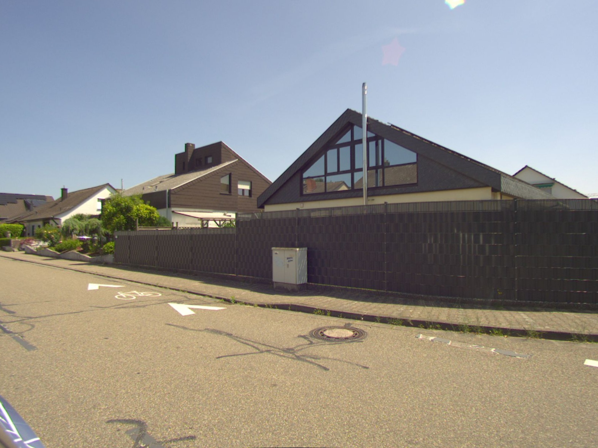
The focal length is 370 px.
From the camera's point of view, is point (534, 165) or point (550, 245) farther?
point (534, 165)

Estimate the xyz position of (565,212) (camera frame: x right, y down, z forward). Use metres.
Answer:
(4.71, -0.19, 6.62)

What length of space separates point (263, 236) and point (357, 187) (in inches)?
285

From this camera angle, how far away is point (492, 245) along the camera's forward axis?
6.87 m

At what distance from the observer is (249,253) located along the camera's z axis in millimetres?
10771

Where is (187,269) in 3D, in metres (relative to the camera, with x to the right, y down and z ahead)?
(-3.88, 1.54, 12.92)

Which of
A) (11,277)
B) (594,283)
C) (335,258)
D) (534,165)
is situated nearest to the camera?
(594,283)

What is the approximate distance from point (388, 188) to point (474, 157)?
11.5 feet

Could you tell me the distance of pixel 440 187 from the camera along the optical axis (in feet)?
45.7

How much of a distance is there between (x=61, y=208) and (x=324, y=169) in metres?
36.1

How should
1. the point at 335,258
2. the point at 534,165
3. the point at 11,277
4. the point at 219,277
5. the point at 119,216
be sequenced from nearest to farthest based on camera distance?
the point at 335,258 < the point at 219,277 < the point at 11,277 < the point at 119,216 < the point at 534,165

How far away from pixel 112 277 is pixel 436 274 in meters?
9.68

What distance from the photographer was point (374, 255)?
8.09m

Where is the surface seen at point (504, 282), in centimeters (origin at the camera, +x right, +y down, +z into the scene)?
(372, 102, 677)

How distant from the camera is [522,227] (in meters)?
6.75

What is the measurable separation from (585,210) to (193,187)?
71.0ft

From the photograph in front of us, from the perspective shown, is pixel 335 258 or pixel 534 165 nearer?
pixel 335 258

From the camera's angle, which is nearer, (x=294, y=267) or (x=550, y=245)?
(x=550, y=245)

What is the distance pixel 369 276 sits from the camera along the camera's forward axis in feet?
26.5

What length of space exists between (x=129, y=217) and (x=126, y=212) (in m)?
0.26

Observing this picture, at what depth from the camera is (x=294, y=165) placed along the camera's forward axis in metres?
18.7

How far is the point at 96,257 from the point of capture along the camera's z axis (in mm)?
18611

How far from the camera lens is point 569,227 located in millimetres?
6569
